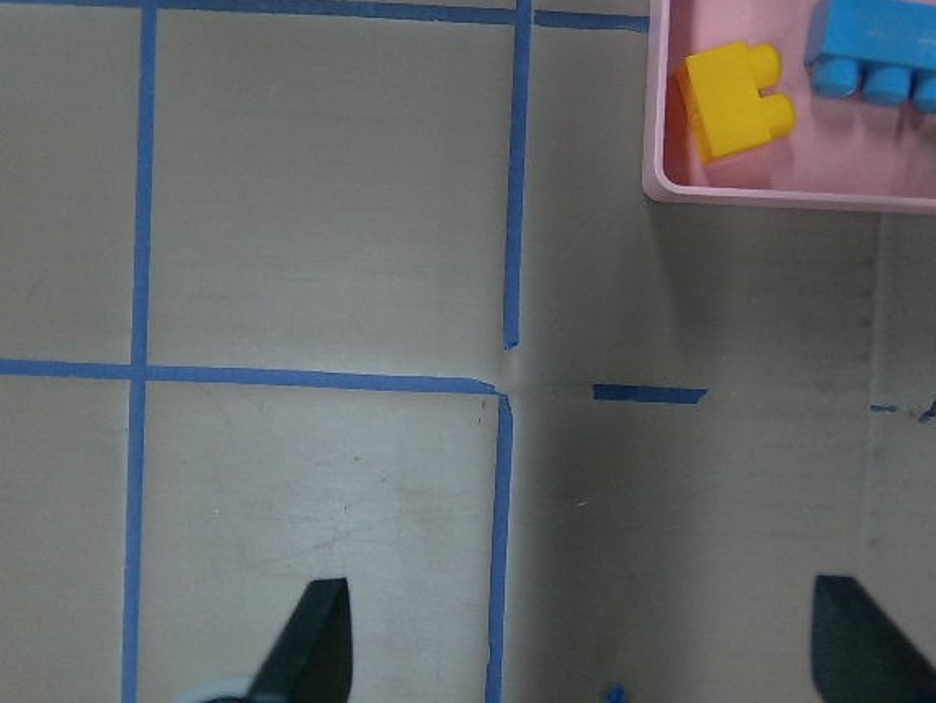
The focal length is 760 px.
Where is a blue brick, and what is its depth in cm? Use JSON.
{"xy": [909, 49], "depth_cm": 45.1}
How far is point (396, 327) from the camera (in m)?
0.493
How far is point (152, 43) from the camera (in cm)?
48.6
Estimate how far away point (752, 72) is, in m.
0.455
